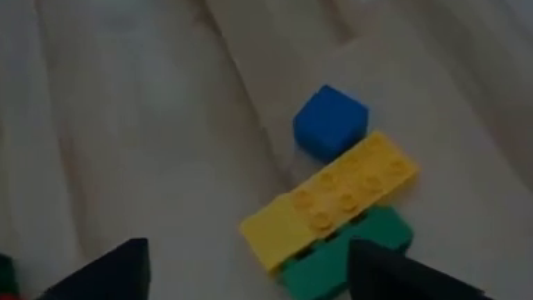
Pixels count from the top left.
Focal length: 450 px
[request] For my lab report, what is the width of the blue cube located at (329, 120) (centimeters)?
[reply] Something like 3.4 cm.
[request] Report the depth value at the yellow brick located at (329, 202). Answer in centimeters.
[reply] I'd say 23.6 cm.
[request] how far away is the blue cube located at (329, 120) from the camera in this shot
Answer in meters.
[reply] The blue cube located at (329, 120) sits about 0.245 m away.
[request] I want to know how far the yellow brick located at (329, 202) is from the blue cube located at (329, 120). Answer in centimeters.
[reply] About 4.5 cm, straight-line.
